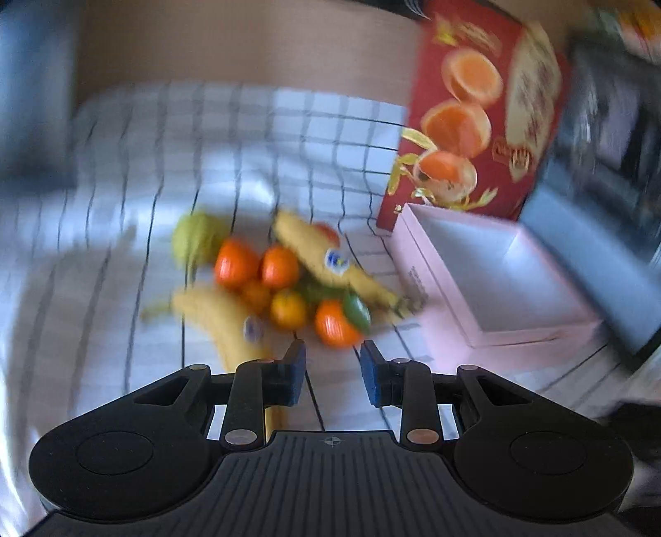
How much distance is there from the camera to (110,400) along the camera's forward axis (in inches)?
6.61

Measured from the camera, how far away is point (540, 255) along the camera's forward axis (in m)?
0.346

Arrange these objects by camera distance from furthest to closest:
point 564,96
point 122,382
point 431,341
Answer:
point 564,96 > point 431,341 > point 122,382

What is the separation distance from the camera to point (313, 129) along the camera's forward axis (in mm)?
384

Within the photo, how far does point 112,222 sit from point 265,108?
23.5 cm

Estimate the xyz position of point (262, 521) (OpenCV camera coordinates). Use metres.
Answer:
(-0.012, 0.042, 0.038)

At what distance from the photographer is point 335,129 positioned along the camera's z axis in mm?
393

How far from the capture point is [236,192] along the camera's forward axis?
333 millimetres

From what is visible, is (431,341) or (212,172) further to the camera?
(212,172)

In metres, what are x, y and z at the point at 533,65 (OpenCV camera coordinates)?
(0.277, -0.281, 0.283)

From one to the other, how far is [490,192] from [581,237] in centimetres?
17.5

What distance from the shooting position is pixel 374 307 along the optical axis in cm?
26.6

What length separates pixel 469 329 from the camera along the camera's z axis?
21.5 centimetres

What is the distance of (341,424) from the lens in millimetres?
198

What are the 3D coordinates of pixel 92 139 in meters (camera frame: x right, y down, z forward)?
(-0.286, -0.157, 0.261)

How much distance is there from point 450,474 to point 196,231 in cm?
27.2

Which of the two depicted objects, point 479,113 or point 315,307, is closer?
point 315,307

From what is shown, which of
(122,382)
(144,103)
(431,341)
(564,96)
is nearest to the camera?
(122,382)

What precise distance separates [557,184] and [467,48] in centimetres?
33.9

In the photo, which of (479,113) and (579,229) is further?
(579,229)

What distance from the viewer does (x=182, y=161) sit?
0.310 m

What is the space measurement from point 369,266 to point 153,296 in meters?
0.233

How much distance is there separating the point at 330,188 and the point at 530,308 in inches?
12.23
